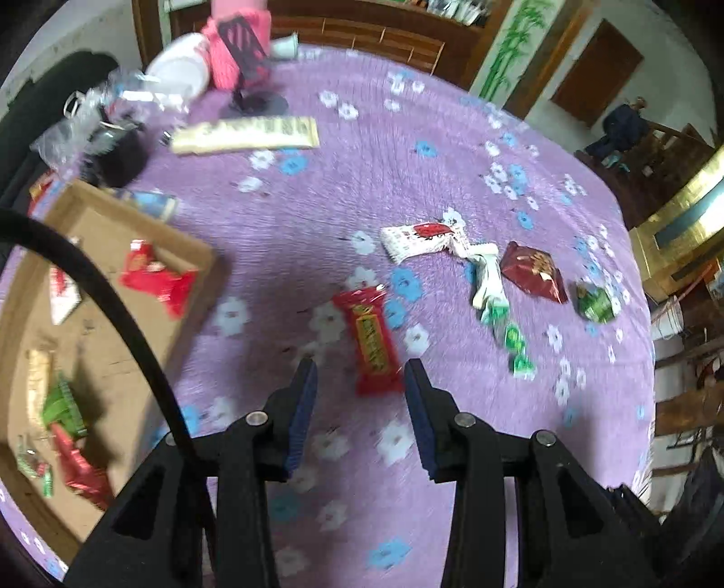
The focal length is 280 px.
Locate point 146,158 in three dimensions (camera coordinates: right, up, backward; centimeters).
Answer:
(-21.6, 14.2, -19.5)

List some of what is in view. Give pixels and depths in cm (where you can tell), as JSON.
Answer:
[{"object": "cardboard box", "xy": [195, 253], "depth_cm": 13.9}, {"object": "pink jar", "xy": [222, 69]}, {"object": "long cream box", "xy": [246, 134], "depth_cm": 20.2}, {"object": "white plate", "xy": [180, 63]}, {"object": "red snack bar", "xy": [371, 341], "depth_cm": 15.8}, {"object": "dark red pouch", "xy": [534, 271], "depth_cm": 19.4}]

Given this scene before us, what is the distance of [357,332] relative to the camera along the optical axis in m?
0.16

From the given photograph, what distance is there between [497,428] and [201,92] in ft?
1.50

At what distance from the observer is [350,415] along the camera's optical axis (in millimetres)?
155

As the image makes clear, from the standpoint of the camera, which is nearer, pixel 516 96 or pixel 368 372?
pixel 368 372

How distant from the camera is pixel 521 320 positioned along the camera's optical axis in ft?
0.67

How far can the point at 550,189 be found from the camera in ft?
0.91

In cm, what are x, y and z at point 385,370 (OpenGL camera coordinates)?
(1.5, -4.1, -15.4)

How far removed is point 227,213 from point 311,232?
0.224ft

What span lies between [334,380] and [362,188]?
15.3cm

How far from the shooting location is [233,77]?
0.23 metres

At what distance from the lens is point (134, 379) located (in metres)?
0.13

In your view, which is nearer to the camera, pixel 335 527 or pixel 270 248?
pixel 335 527

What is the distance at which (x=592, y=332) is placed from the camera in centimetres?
21.8

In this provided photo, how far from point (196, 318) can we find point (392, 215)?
0.16 meters

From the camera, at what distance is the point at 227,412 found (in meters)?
0.14

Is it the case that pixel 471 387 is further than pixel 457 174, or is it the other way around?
pixel 457 174
